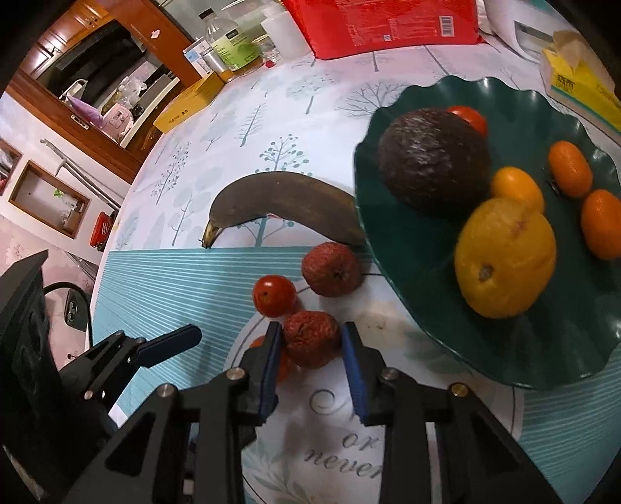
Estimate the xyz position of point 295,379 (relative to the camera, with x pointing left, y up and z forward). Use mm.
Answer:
(10, -70, 135)

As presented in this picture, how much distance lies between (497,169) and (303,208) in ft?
0.459

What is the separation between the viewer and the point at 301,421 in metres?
0.123

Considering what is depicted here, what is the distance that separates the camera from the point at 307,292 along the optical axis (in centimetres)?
15.1

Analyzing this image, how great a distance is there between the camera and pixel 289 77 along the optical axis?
28.4 cm

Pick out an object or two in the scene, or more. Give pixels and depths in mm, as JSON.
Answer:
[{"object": "dark green plate", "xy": [427, 294], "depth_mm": 103}, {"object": "tomato", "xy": [468, 116], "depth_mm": 112}, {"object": "brown banana", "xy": [283, 205], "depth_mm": 148}, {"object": "yellow citrus", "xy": [504, 255], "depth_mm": 67}, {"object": "avocado", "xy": [433, 159], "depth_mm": 89}]

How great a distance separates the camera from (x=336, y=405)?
0.393ft

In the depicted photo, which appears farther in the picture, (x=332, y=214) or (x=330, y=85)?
(x=330, y=85)

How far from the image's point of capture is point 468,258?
0.279 ft

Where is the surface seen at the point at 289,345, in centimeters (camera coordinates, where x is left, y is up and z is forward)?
(1.1, -3.9, 11.4)

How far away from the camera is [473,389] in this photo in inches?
3.65

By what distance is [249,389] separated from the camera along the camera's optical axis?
7.3cm

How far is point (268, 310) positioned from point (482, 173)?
5.50 inches

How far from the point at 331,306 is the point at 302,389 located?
55 millimetres

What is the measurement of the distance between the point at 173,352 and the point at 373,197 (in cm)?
17.2

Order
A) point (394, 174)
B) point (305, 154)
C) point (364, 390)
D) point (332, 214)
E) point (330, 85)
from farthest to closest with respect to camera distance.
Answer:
point (330, 85), point (305, 154), point (332, 214), point (394, 174), point (364, 390)

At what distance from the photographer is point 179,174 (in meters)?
0.295

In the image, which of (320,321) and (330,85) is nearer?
(320,321)
